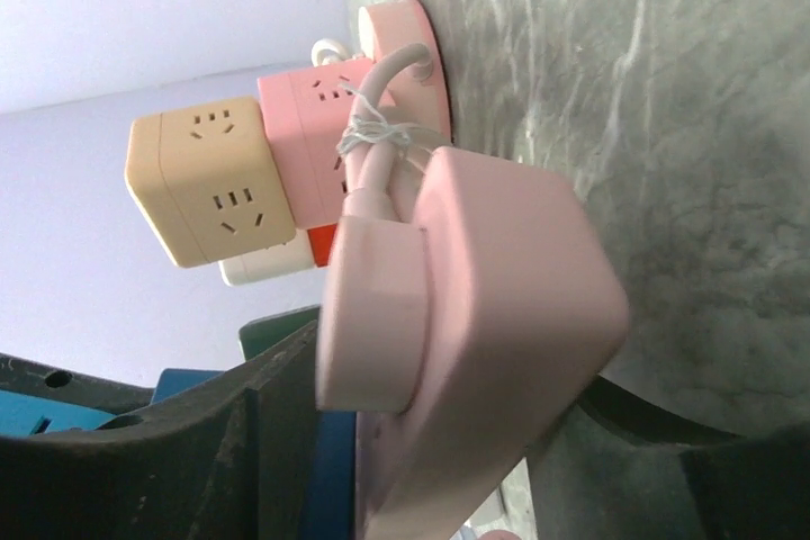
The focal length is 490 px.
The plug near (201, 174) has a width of 58 mm.
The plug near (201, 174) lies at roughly 203 mm from the camera.
